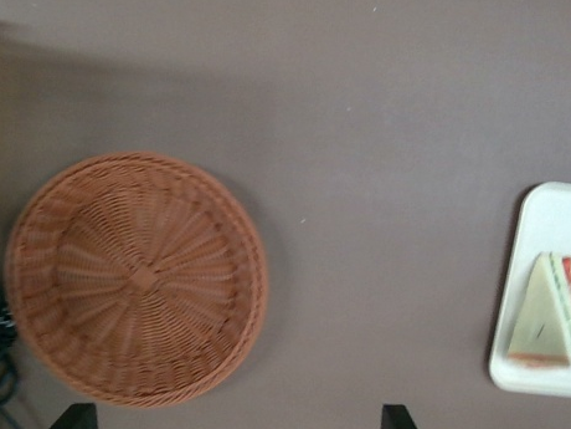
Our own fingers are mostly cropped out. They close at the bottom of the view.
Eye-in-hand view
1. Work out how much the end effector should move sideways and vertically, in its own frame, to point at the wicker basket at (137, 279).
It's 15.5 cm left and 4.2 cm down.
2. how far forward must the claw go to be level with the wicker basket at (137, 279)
41.3 cm in the pointing direction.
